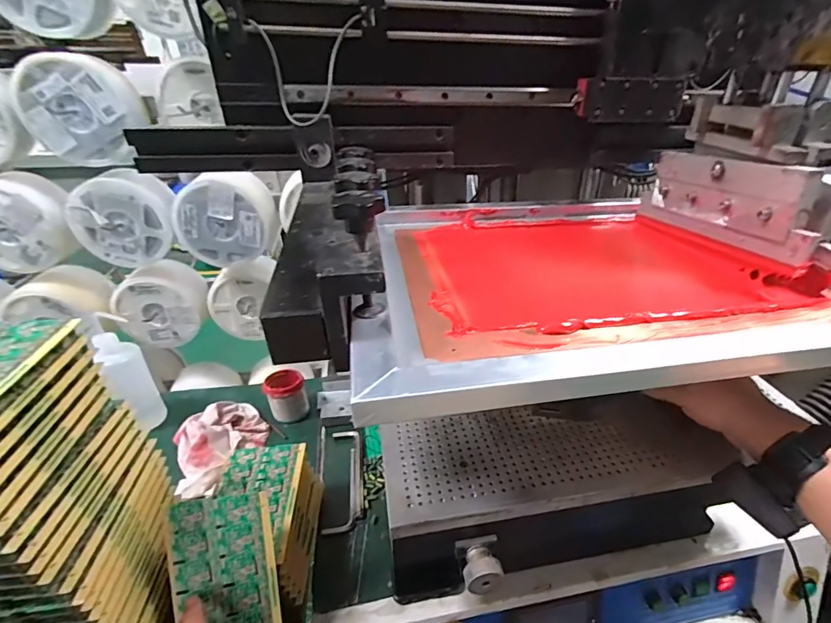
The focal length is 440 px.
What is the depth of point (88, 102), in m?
0.775
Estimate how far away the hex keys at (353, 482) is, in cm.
65.4
